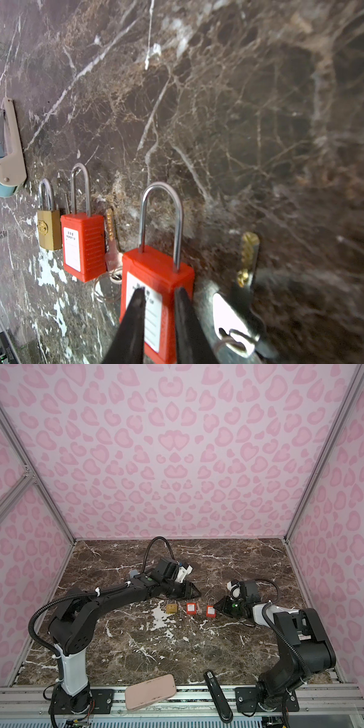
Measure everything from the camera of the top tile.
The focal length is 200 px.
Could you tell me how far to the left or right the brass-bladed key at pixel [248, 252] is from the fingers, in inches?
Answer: 1.6 in right
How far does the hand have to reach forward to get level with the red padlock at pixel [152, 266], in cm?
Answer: 1.5 cm
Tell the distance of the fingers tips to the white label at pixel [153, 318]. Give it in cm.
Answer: 1.7 cm
